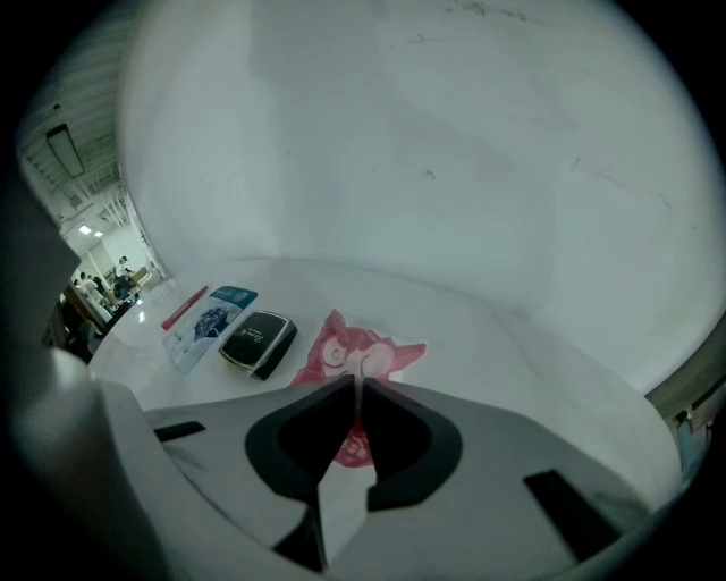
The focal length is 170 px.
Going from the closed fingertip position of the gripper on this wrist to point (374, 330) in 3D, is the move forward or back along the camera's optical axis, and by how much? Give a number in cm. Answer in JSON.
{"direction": "forward", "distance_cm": 5.7}

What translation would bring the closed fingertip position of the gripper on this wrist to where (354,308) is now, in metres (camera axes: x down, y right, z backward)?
(-0.032, 0.001, -0.085)

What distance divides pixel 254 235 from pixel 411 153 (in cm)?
31.4

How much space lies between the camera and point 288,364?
14.6 cm

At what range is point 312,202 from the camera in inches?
8.64

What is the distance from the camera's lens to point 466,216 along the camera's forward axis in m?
0.151

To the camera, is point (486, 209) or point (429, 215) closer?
point (486, 209)

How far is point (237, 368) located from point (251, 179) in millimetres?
290

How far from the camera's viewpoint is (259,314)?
0.173 m

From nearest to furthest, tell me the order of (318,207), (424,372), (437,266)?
1. (424,372)
2. (437,266)
3. (318,207)

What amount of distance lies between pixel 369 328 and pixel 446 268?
0.116m

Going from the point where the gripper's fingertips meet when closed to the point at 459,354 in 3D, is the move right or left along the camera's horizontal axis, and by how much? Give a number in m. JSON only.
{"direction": "right", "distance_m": 0.094}

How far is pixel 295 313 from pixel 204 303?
19.2cm

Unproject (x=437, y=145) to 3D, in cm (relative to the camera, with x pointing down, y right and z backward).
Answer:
(-13.6, 7.3, -12.5)

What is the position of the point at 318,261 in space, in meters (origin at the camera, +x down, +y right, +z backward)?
(-0.046, -0.069, -0.277)

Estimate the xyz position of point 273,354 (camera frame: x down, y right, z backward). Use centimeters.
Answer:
(6.0, -7.9, -14.1)

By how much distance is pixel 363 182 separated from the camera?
0.582 ft

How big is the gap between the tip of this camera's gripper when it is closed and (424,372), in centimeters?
6.4

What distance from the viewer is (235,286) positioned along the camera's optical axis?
0.854 ft

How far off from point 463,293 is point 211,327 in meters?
0.337

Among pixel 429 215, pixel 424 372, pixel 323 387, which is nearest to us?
pixel 323 387

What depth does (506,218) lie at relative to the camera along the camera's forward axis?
13.1 cm

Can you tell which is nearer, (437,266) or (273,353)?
(273,353)

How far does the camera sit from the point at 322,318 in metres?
0.185

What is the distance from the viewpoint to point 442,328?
0.509 ft

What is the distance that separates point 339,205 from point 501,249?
0.197m

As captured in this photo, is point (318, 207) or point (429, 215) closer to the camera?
point (429, 215)
